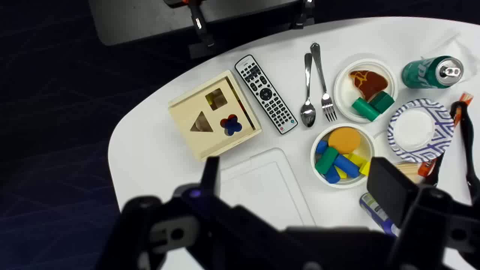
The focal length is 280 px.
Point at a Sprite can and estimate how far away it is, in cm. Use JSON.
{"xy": [435, 72], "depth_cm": 54.7}
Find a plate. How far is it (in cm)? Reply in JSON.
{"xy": [420, 126], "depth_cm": 68.1}
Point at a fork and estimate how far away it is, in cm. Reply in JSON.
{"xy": [327, 105], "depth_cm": 67.6}
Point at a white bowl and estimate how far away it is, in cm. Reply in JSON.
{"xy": [365, 150], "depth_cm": 68.4}
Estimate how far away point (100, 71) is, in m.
1.45
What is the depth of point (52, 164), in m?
1.56
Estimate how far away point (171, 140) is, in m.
0.71
